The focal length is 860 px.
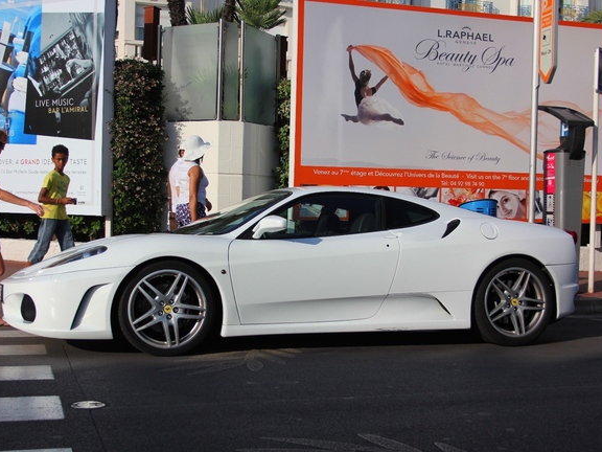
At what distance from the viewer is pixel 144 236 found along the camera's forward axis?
6685 mm

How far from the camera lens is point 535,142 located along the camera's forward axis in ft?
35.7

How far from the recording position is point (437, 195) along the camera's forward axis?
13.6 metres

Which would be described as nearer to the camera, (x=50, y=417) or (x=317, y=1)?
(x=50, y=417)

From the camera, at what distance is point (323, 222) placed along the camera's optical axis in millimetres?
6939

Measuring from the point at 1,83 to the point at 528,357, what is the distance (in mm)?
10326

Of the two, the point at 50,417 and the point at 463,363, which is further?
the point at 463,363

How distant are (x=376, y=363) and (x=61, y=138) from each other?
869 centimetres

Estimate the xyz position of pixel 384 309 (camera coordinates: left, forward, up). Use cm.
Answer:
(-66, 685, -66)

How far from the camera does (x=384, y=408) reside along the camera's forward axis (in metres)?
5.13

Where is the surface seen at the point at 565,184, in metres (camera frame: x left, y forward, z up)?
(-3.24, 10.54, 0.50)

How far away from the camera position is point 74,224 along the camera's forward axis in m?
13.9

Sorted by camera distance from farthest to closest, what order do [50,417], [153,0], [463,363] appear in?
[153,0]
[463,363]
[50,417]

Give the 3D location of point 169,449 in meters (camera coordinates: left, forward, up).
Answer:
(0.65, 4.26, -1.11)

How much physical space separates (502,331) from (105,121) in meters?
8.25

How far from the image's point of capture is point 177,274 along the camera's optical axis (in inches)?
253

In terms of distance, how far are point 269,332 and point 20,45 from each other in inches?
360

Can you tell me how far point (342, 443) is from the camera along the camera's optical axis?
14.5ft

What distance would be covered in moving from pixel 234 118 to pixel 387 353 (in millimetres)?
8059

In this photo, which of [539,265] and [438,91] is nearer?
[539,265]

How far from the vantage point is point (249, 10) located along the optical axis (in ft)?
88.1

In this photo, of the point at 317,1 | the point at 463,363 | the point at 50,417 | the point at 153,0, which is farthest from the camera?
the point at 153,0

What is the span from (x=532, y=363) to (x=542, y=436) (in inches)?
80.3
